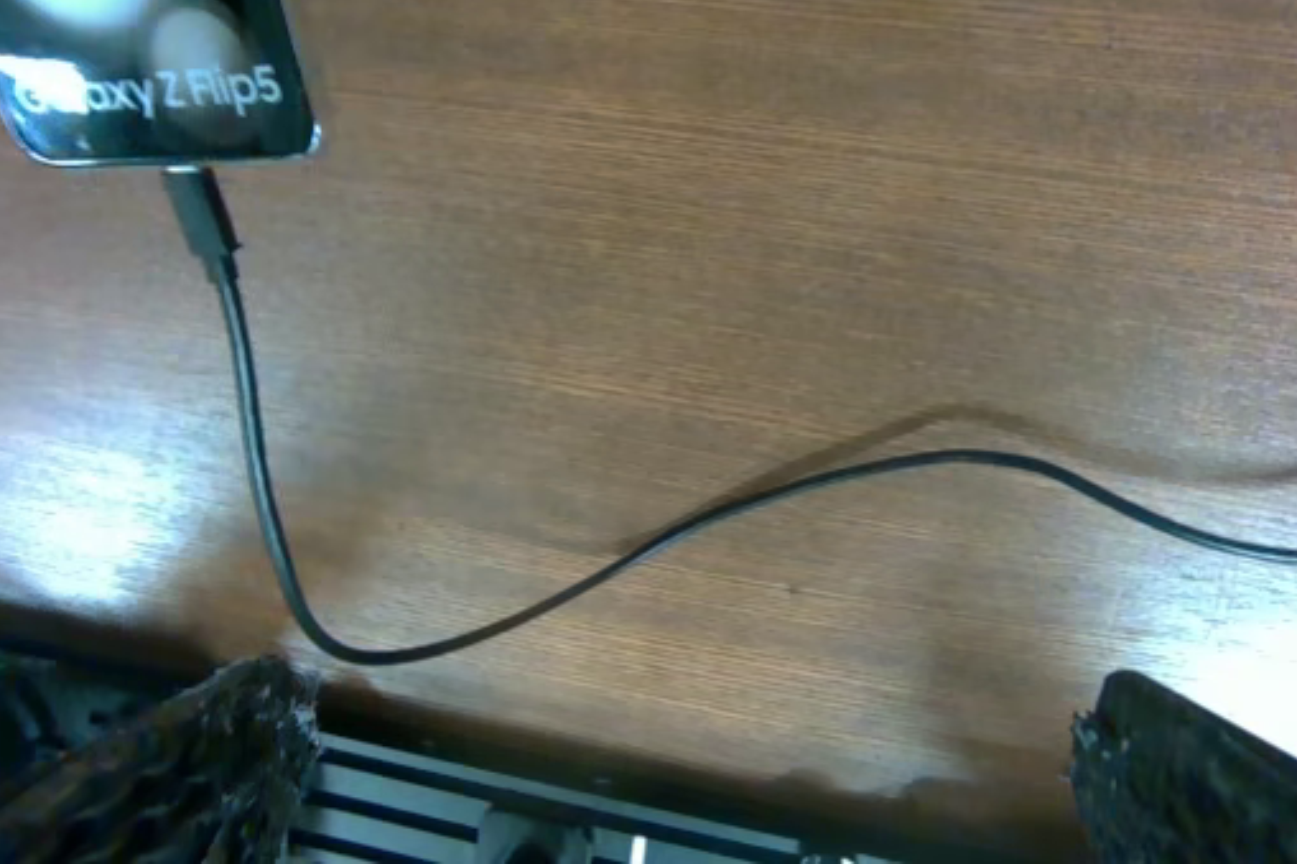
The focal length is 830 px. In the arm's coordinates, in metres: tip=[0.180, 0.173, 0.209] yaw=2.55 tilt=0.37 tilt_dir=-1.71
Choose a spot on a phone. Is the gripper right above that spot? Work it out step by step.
Phone: pixel (133, 47)
Spot straight below the gripper: (803, 439)
Error right in the picture ≈ -0.115 m
Error up in the picture ≈ 0.094 m
Picture right, in the arm's axes = (cos(yaw), sin(yaw)) = (cos(2.55), sin(2.55)) = (-0.830, 0.558)
Picture up, in the arm's axes = (-sin(yaw), cos(yaw)) = (-0.558, -0.830)
Move = error right × picture right + error up × picture up = -0.115 × (-0.830, 0.558) + 0.094 × (-0.558, -0.830) = (0.043, -0.142) m
New position = tip + move = (0.180, 0.173) + (0.043, -0.142) = (0.223, 0.031) m
Length of the move = √(0.043² + (-0.142)²) = 0.148 m
Lined up (within 0.02 m)? 0.148 ≥ 0.02, so no
